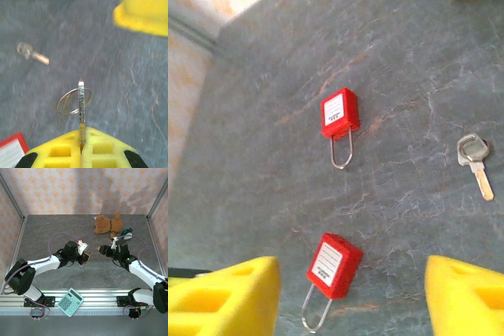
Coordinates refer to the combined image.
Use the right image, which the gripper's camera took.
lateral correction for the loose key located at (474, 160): Right
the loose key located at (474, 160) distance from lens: 21.5 cm
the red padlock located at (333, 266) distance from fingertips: 16.8 cm
